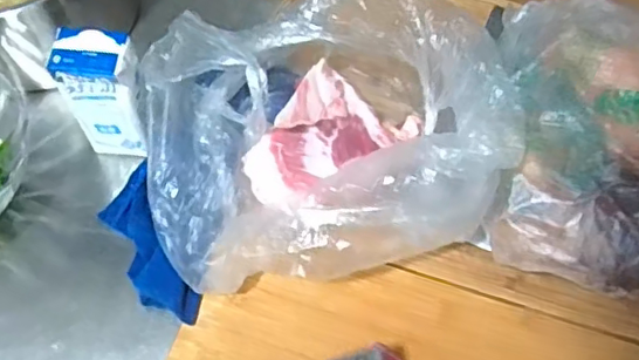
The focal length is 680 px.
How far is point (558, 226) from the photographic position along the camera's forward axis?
19.46 inches

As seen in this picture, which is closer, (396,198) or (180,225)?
(396,198)

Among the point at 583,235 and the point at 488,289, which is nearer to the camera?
the point at 583,235

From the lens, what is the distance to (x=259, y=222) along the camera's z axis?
48.9 centimetres

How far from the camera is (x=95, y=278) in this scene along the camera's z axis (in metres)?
0.57

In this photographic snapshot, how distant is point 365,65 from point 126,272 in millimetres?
289

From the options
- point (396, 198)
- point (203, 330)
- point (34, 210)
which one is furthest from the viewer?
point (34, 210)

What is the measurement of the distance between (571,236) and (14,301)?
1.464ft

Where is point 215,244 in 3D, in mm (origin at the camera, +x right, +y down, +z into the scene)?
(-82, 51, 535)

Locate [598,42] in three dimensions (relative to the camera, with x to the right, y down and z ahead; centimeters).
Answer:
(20.4, -10.0, 50.5)

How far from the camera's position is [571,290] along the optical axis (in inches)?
21.47

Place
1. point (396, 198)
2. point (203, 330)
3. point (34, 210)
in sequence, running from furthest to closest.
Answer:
point (34, 210) > point (203, 330) > point (396, 198)

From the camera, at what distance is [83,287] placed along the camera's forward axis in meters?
0.57

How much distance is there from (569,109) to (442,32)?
0.370 ft

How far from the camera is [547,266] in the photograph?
500 mm

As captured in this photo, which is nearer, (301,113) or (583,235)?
(583,235)

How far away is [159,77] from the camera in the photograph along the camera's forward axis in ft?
1.76

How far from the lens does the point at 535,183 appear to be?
1.647 ft

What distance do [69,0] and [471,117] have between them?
377mm

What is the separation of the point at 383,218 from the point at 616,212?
0.17 metres

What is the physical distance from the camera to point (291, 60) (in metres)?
0.62

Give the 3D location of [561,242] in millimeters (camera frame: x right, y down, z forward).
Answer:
(173, 45, 494)

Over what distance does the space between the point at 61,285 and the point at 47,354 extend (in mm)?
62
